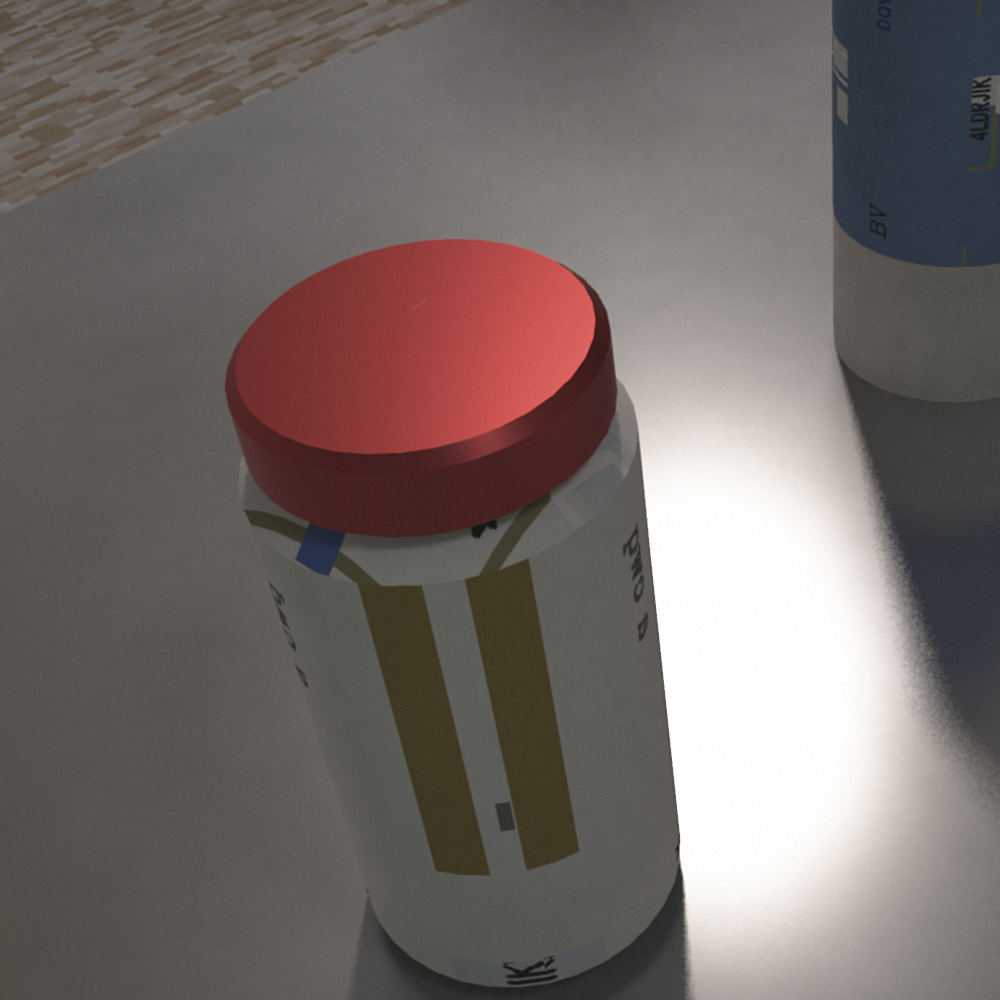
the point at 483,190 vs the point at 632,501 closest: the point at 632,501
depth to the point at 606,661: 0.244 meters
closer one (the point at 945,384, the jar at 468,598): the jar at 468,598
